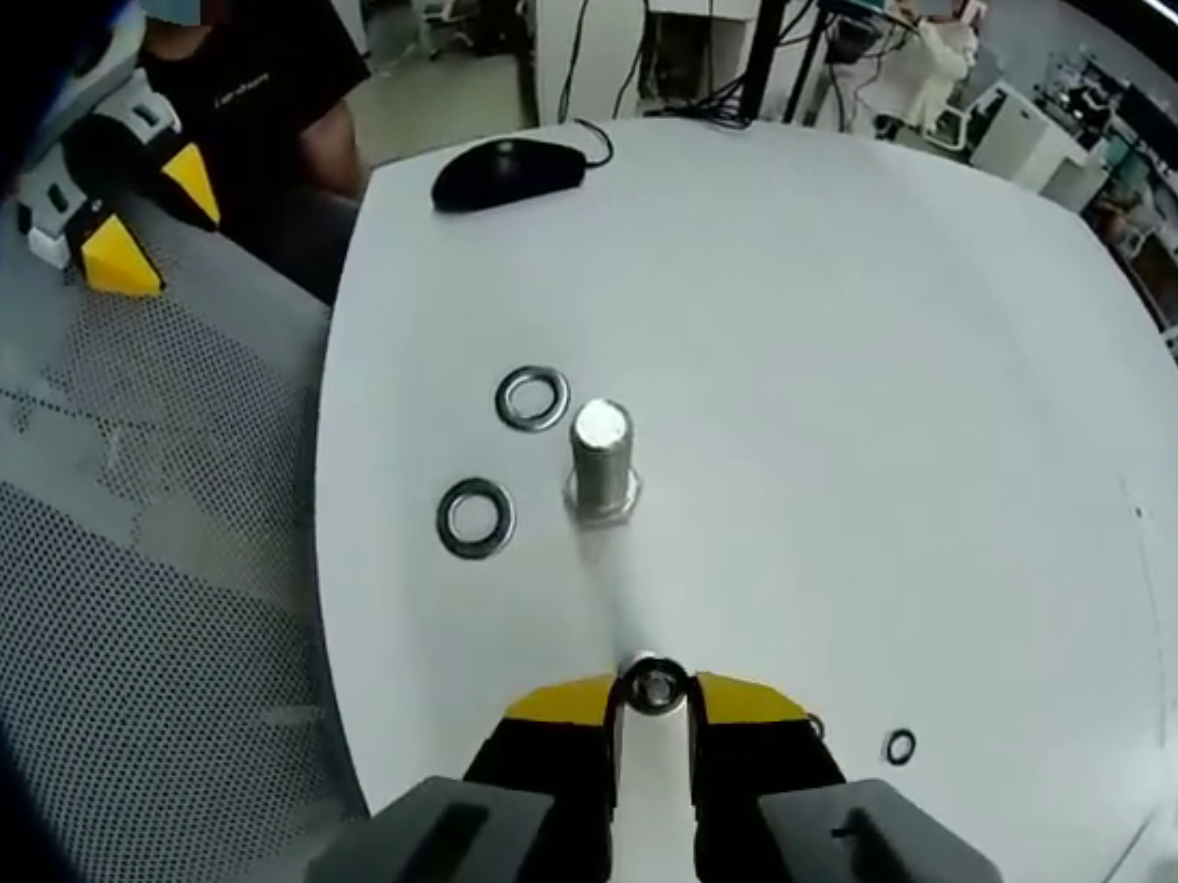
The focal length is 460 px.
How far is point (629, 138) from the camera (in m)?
0.312
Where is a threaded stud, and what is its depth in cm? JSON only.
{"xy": [601, 459], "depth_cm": 13.7}
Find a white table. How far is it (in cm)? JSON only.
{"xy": [888, 395], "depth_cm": 22.9}
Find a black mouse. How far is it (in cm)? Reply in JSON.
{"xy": [505, 171], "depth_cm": 25.1}
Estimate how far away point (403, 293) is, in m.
0.236
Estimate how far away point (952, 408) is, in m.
0.231
